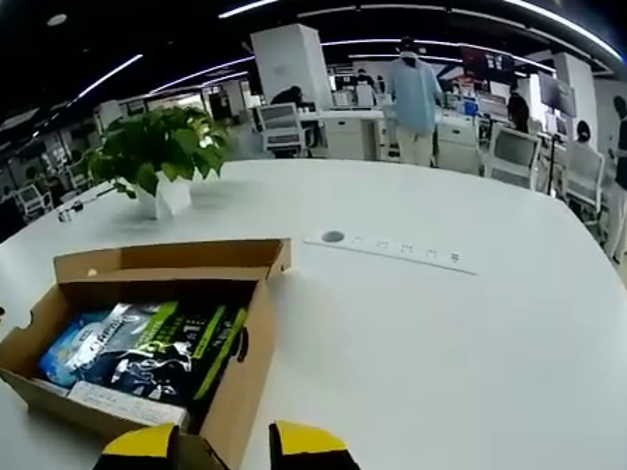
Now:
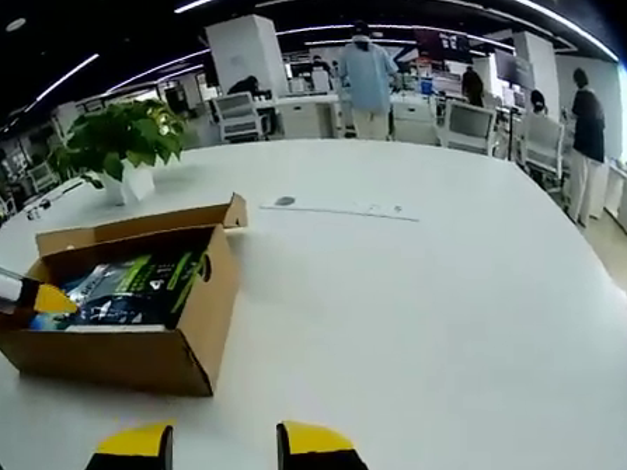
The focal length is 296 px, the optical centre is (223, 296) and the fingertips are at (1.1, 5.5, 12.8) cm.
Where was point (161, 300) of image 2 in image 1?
[185, 373]
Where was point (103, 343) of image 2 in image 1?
[115, 421]
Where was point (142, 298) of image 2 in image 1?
[164, 365]
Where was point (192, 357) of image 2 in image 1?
[216, 457]
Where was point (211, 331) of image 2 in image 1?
[238, 423]
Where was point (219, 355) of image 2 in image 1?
[245, 442]
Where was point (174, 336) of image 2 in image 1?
[197, 440]
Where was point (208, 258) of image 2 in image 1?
[245, 331]
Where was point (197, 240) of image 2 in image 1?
[233, 293]
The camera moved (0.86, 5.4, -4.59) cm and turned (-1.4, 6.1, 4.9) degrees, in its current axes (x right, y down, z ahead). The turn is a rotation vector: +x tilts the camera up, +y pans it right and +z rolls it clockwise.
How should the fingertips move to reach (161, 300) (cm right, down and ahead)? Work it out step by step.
In image 1: (185, 373)
Lens distortion: small
Corrected for the turn = (185, 373) rotated by (1.4, -6.1, -4.9) degrees = (159, 371)
Disparity in y = 371 - 300 = 71 px
Pixels from centre = 371 - 296 = 75 px
Depth = (focal length · move down - pixels from centre · move ahead) / disparity = (296 · 5.4 - 75 · (-4.59)) / 71 = (1598.4 - (-344.25)) / 71 = 1942.65 / 71 = 27.4 cm
Right of the camera = (x - centre x) · depth / focal length = (161 - 223) · 27.4 / 296 = -5.7 cm
Down from the camera = (y - centre y) · depth / focal length = (300 - 296) · 27.4 / 296 = 0.4 cm
From the fingertips = (right, down, depth) - fingertips = (-5.7, 0.4, 27.4) - (1.1, 5.5, 12.8) = (-6.8, -5.1, 14.6) cm
If I closed now, would that point be between the fingertips? no
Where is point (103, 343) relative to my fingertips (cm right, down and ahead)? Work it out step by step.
In image 1: (115, 421)
Lens distortion: too large to triangulate
Depth ≈ 23.1 cm
Right of the camera ≈ -10.0 cm
Down from the camera ≈ 3.9 cm
From the fingertips = (right, down, depth) - fingertips = (-10.0, 3.9, 23.1) - (1.1, 5.5, 12.8) = (-11.1, -1.6, 10.3) cm
If I closed now, would that point be between the fingertips? no
